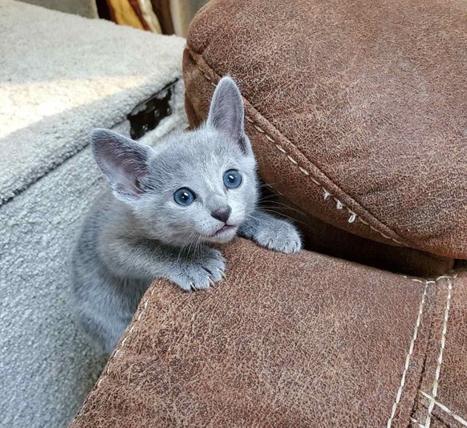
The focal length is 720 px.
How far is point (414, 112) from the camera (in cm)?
34.7
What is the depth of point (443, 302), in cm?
33.2
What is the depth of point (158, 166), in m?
0.391
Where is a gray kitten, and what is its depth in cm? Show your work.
Pixel: (168, 216)
Edges: (77, 315), (245, 135)
Size in pixels = sqrt((245 - 77)^2 + (315 - 135)^2) = 246 px
Actual size: about 13.5 cm
Distance from the camera = focal length * actual size / size in pixels = 720 * 13.5 / 246 = 39.5 cm
